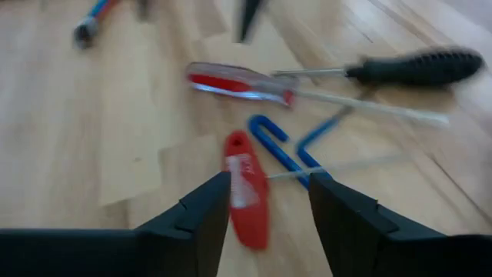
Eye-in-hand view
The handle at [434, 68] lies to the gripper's right.
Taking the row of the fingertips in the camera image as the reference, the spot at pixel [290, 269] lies below it.
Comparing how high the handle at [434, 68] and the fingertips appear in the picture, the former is higher.
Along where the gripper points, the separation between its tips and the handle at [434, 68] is 10.0 cm.
